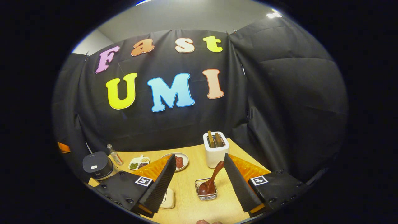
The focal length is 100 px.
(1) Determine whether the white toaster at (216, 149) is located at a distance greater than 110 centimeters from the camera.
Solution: nope
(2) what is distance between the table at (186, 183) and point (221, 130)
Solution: 69.6 centimeters
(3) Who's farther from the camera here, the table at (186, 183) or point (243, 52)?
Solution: point (243, 52)
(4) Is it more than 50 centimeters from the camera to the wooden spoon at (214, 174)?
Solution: nope
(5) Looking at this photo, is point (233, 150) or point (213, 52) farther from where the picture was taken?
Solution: point (213, 52)
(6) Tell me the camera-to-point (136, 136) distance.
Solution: 71.7 centimeters
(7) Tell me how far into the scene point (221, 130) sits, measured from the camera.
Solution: 98.3 centimeters
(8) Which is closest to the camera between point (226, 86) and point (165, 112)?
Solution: point (165, 112)
